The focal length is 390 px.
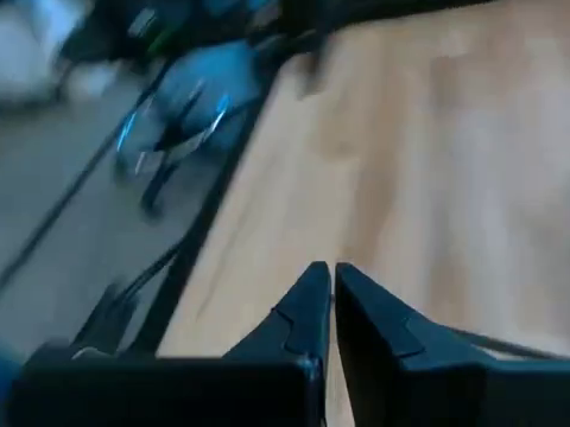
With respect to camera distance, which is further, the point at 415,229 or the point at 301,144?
the point at 301,144

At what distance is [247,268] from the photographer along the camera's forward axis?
24.9 cm

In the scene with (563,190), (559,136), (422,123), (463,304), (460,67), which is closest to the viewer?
(463,304)

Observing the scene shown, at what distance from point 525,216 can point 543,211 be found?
0.011m

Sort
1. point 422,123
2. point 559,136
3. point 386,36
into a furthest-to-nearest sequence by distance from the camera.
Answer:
point 386,36
point 422,123
point 559,136

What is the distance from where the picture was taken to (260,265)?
24.8 centimetres

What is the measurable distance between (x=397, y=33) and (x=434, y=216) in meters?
0.260

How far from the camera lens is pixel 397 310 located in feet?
0.242

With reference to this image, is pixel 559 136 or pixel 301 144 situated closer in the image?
pixel 559 136

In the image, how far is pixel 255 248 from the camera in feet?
0.848

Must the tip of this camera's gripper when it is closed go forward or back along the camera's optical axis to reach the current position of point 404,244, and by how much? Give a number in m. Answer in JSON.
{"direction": "forward", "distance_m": 0.122}

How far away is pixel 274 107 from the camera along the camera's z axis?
371mm

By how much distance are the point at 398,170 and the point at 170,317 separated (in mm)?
183

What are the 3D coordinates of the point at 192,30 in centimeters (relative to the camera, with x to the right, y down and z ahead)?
(-12.6, -25.3, 53.1)

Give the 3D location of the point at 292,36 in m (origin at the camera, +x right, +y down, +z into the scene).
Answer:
(0.009, -0.213, 0.459)

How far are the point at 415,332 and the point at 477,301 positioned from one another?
0.156 meters

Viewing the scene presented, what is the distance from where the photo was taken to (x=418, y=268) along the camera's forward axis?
0.218 m

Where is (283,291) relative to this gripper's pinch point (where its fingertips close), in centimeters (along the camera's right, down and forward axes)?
(-1.5, 2.8, 12.2)

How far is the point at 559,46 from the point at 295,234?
0.288 m

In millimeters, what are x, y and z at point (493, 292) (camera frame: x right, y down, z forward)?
(110, 42, 198)

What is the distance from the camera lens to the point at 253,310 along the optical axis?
0.228 meters

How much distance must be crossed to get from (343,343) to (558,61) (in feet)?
1.135

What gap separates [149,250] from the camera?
1.311 m

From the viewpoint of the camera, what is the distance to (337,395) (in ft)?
0.605

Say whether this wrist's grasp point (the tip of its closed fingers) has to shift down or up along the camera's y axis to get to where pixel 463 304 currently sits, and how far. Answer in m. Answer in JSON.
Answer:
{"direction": "down", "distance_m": 0.029}

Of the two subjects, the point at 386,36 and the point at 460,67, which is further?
the point at 386,36

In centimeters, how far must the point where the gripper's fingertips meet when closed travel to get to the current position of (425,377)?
5.9
